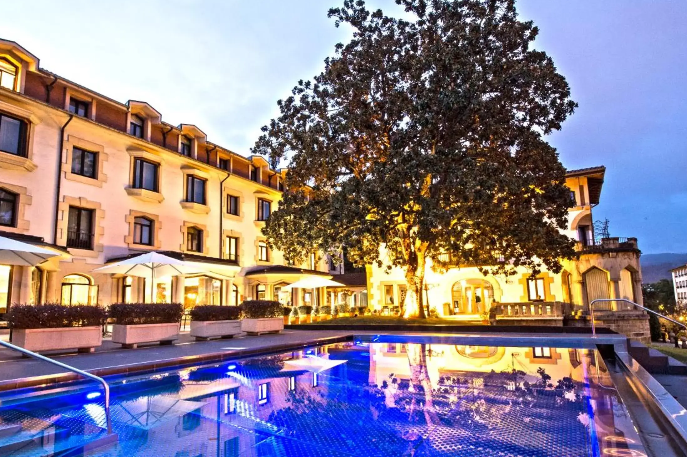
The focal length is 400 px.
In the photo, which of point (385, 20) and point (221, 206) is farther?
point (221, 206)

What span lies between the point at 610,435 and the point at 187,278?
68.6 feet

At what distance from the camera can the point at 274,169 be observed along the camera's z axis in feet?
64.8

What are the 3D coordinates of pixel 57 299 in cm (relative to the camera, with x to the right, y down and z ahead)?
(-1133, 281, 1502)

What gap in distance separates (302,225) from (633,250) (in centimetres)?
2056

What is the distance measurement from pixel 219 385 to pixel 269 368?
1.96 metres

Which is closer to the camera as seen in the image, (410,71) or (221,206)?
(410,71)

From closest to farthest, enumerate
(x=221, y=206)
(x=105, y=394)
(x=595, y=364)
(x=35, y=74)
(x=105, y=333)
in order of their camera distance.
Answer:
1. (x=105, y=394)
2. (x=595, y=364)
3. (x=105, y=333)
4. (x=35, y=74)
5. (x=221, y=206)

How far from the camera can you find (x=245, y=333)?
14.7 m

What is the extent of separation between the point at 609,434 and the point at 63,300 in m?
18.8

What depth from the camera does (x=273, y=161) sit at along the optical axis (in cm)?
1815

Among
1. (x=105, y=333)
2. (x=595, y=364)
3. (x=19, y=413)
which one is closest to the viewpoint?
(x=19, y=413)

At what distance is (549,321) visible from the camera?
20.2 metres

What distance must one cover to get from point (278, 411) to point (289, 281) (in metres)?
19.5

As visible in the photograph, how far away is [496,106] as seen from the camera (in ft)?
51.8

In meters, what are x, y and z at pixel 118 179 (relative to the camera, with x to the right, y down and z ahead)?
(-10.71, -2.27, 18.56)

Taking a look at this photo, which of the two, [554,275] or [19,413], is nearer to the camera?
[19,413]

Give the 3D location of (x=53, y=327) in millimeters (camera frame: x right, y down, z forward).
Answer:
(-6523, 2223, 8471)

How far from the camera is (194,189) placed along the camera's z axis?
22.2m

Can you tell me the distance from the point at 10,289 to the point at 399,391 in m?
15.0

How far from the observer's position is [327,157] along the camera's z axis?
56.5ft

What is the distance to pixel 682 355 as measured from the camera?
12.5 meters

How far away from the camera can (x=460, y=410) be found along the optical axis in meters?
5.33
